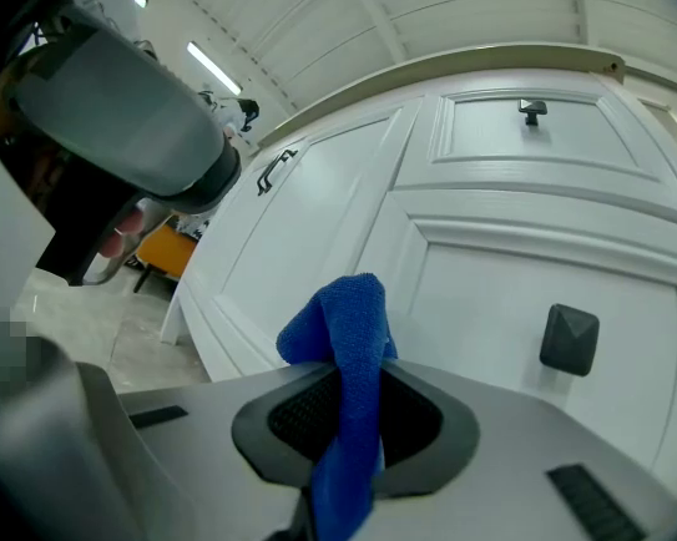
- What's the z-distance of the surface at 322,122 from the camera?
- 39.5 centimetres
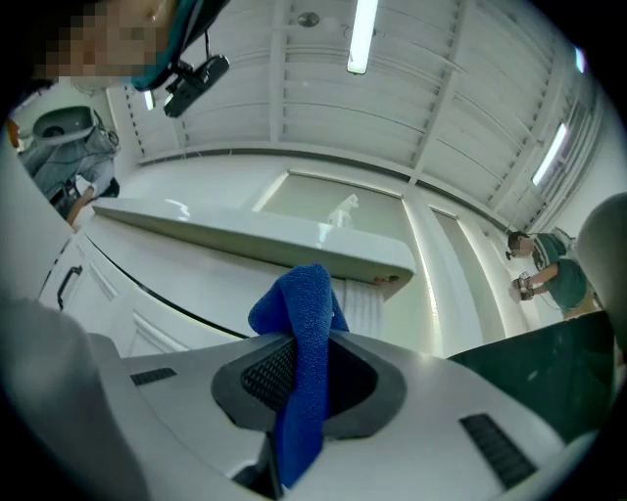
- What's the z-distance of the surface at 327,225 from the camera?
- 18.5 centimetres
